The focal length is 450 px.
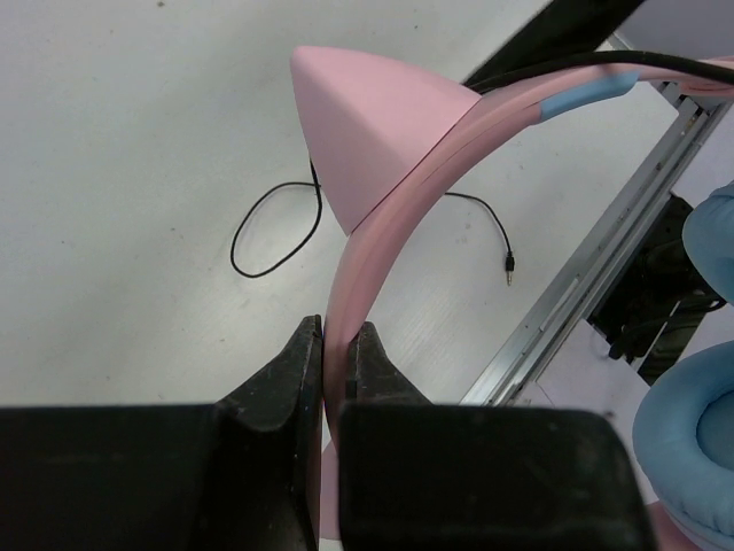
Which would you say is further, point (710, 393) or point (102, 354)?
point (102, 354)

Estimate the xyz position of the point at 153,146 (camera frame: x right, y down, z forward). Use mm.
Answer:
(-189, -123, 411)

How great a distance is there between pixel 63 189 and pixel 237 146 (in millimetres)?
155

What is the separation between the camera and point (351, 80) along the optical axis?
0.367 feet

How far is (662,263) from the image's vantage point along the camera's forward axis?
0.47 metres

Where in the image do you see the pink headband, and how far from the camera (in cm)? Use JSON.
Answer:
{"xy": [396, 189], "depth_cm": 10.9}

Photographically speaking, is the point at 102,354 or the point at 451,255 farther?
the point at 451,255

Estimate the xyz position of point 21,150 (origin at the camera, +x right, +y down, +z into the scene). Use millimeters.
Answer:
(-292, -112, 386)

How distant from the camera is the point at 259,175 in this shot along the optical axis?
42.9 centimetres

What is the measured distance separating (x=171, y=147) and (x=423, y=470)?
17.47 inches

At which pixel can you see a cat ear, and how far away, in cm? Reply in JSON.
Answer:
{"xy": [367, 127], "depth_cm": 10.9}

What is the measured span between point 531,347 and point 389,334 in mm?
151

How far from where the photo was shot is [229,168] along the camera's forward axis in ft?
1.39

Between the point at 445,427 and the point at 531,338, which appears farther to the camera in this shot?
the point at 531,338

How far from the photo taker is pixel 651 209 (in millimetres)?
525

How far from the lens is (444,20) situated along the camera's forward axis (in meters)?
0.51

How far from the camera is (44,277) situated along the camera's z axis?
37.1 cm

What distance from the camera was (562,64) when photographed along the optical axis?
10.6 cm

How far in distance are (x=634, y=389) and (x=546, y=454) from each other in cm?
53.3
